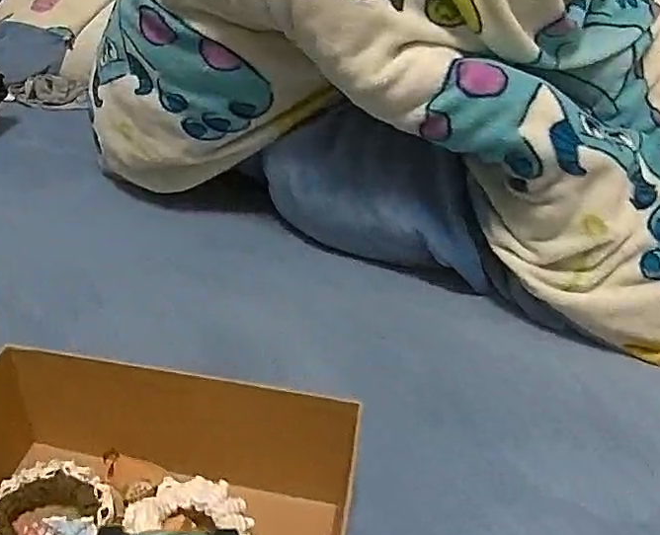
Q: what's the real distance the surface at [242, 291] to the surface at [336, 494]
A: 23.4 centimetres.
Q: what's the real distance the surface at [130, 19] to the surface at [405, 409]
A: 40.6 centimetres.
Q: what's the real distance the surface at [134, 113] to the surface at [521, 317]
A: 41.0 centimetres.
Q: Range to the surface at [242, 291]?
A: 51.5 centimetres.
Q: What's the distance to the surface at [405, 409] from the camera position?
A: 41.0 centimetres.
Q: Find the depth of the surface at [1, 366].
A: 29.2 centimetres.
Q: Next: the surface at [336, 494] or the surface at [134, 113], which is closer to the camera?
A: The surface at [336, 494].
Q: the depth at the surface at [521, 317]?
A: 53.5 centimetres.
